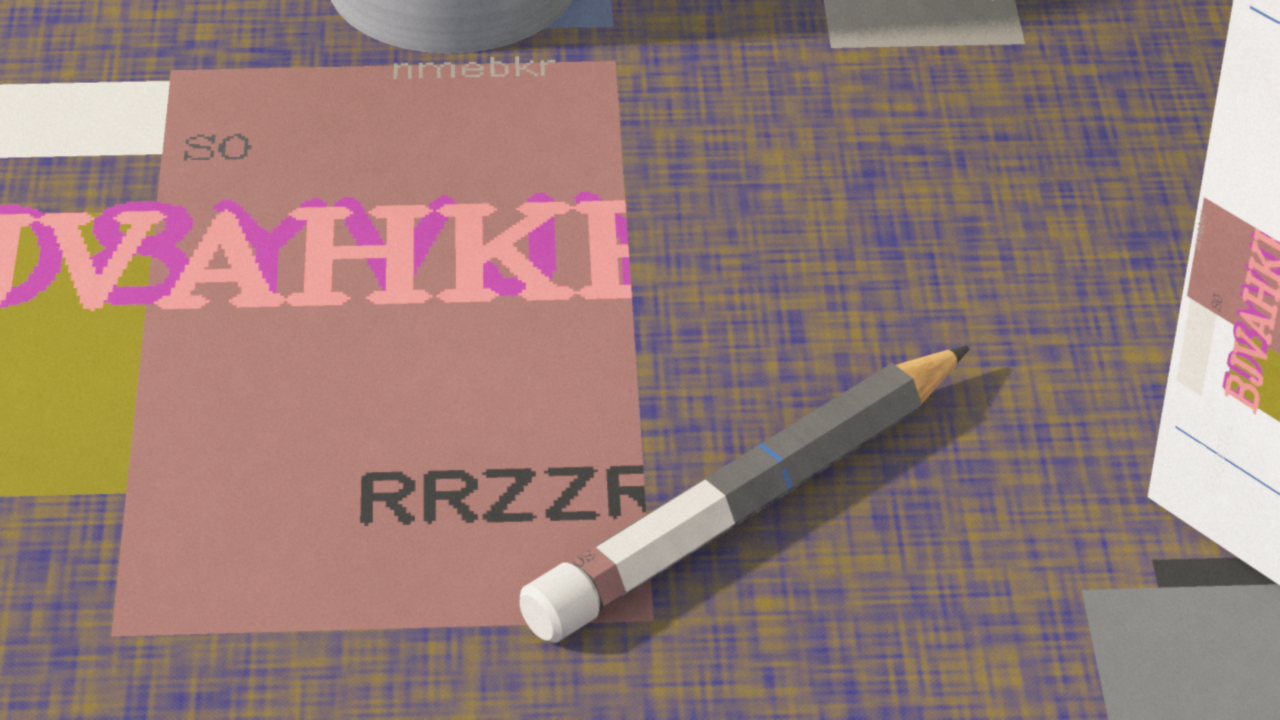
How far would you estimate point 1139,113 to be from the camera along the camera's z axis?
57.4cm

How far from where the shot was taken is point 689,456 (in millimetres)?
506

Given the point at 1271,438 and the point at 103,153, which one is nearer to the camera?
the point at 1271,438

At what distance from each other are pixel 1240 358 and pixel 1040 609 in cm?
5.1

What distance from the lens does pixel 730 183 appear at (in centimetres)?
55.7

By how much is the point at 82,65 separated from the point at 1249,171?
0.237 meters

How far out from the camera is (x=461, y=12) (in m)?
0.579

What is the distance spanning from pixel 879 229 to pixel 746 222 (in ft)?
0.077

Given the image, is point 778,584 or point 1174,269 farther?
point 1174,269

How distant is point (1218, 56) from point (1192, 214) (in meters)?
0.048

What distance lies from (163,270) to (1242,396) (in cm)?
18.9

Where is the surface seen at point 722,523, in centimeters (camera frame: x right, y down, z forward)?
(1.3, 2.6, 48.6)

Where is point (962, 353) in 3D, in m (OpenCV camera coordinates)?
(0.054, -0.001, 0.517)

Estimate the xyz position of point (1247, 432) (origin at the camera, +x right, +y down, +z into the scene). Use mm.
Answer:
(93, 11, 473)

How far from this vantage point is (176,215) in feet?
1.802

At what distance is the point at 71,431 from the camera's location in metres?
0.509

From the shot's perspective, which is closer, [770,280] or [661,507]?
[661,507]

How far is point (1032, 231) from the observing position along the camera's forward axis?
1.799ft

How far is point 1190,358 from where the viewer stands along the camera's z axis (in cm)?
47.5

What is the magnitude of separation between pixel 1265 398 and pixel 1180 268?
7.8cm

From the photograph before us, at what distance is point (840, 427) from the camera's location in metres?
0.499
